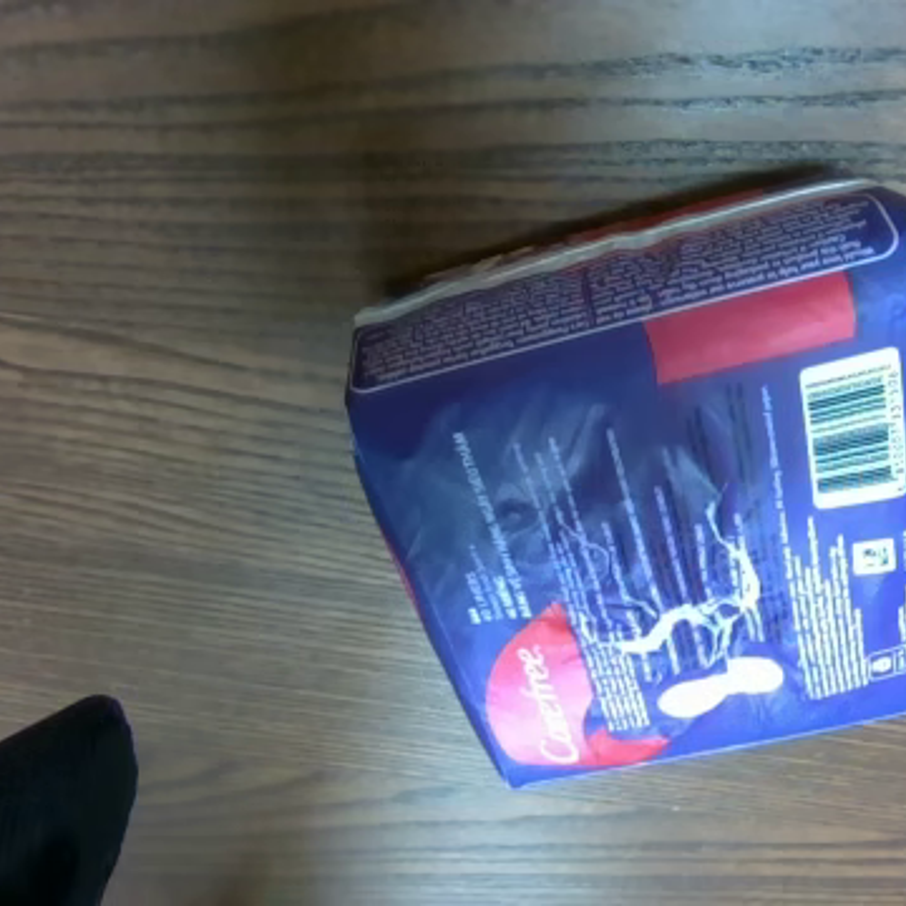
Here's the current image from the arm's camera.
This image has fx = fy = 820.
Query: To crop the pack out of this picture while leaving the barcode in, which edge, right or left, should the crop come from?
Result: left
Query: With pixel x growing to the right, is the barcode's x-coordinate smaller or larger than the gripper's in the camera image?
Result: larger
Query: Hit the pack from its left side, as seen in the image: would it move toward the picture's middle?
Result: no
